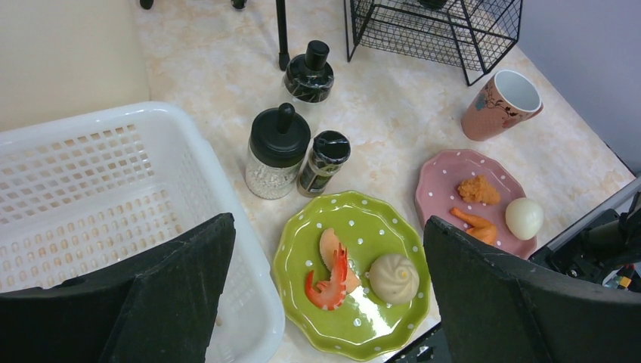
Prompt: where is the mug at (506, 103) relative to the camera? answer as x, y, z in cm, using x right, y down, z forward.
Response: 26.0, -11.2, 46.8

